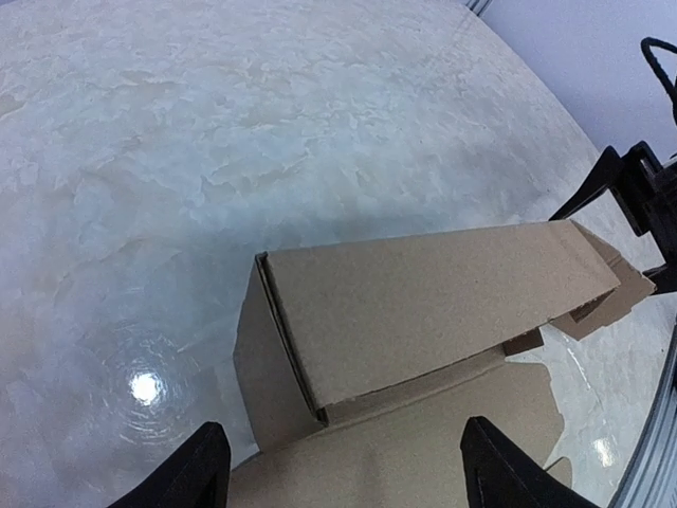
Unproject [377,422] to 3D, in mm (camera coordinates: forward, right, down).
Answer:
(191, 21, 92)

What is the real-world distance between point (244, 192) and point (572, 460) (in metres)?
0.32

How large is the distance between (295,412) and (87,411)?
0.378 ft

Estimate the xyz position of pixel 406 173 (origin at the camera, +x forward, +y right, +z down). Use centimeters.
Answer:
(29.0, 5.3, -6.5)

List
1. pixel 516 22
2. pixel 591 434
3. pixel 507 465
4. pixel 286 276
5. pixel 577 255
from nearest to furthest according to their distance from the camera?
pixel 507 465 < pixel 286 276 < pixel 577 255 < pixel 591 434 < pixel 516 22

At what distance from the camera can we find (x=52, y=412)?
12.9cm

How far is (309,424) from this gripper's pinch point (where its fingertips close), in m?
0.01

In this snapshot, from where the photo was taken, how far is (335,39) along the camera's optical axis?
13.82 inches

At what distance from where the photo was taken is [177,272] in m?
0.19

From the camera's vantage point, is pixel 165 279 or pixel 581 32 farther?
pixel 581 32

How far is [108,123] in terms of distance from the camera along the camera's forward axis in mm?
207

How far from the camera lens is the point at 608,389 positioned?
0.28 metres

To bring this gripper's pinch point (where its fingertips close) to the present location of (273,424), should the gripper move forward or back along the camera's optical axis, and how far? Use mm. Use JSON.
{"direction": "forward", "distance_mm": 34}

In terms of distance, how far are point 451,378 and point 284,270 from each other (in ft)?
0.52

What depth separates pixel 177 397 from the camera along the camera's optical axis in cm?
15.9

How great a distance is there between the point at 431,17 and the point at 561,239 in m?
0.49

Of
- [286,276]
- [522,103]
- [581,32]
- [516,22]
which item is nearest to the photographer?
[286,276]

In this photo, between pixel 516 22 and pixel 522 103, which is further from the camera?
pixel 516 22

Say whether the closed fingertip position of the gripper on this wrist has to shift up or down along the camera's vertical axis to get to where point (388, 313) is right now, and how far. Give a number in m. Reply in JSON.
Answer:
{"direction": "up", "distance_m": 0.033}

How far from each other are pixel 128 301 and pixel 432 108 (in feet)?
1.06

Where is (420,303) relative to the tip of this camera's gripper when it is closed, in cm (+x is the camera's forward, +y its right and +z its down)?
(2.4, 2.5, -3.5)

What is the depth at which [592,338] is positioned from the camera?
29.8cm

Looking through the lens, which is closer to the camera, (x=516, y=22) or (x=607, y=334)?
(x=607, y=334)

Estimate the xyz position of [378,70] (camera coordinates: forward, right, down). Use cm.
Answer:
(35.1, 3.9, -18.9)

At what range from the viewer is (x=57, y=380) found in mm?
137

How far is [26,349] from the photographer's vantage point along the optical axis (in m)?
0.14

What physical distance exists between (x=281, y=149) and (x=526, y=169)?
0.922 ft
